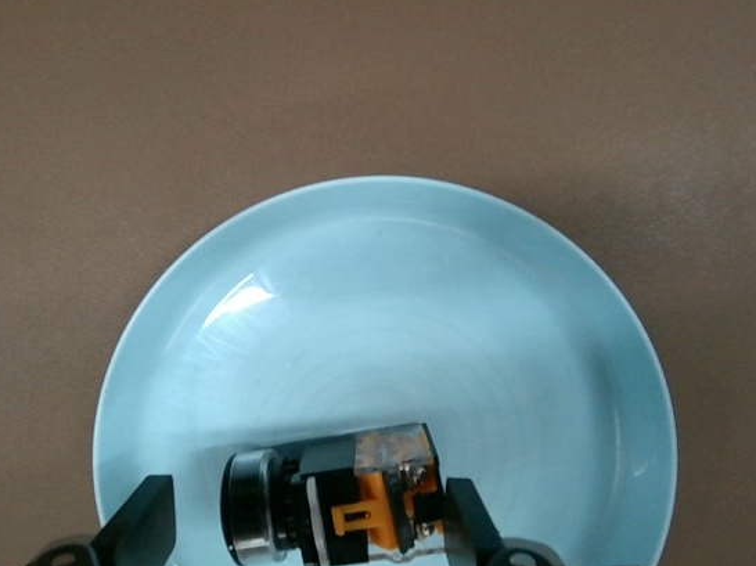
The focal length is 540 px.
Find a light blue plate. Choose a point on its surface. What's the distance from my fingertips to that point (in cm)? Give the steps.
Where the fingertips would meet: pixel (308, 513), depth ~ 16.4 cm
Light blue plate: pixel (360, 303), depth ~ 18.1 cm
Forward = object depth - fingertip depth = 18.1 - 16.4 = 1.7 cm
Right of the fingertips ~ 1.7 cm
Down from the fingertips ~ -6.4 cm
Total distance = sqrt(forward**2 + right**2 + down**2) = sqrt(1.7**2 + 1.7**2 + (-6.4)**2) = 6.8 cm
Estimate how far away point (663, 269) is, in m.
0.183
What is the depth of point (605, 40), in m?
0.178
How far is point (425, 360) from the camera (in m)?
0.182
